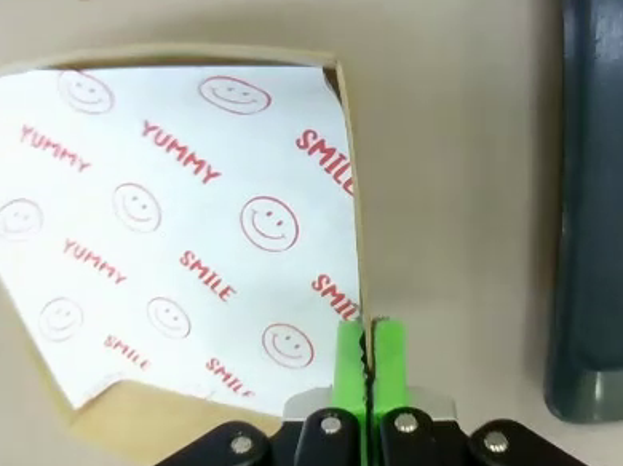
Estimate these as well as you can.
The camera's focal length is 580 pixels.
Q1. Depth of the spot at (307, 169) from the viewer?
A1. ~0.133 meters

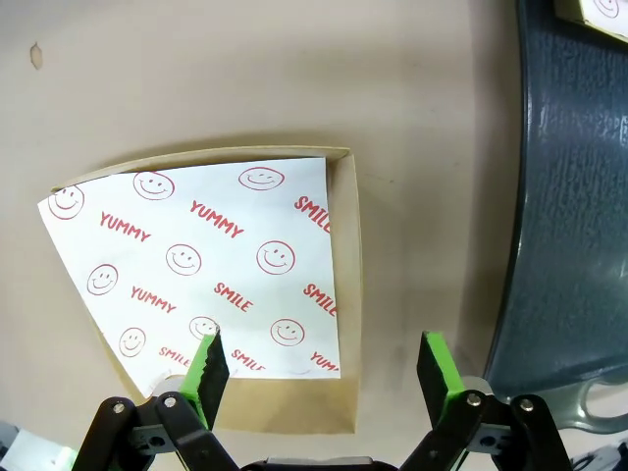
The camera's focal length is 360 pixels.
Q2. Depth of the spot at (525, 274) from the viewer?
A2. ~0.151 meters

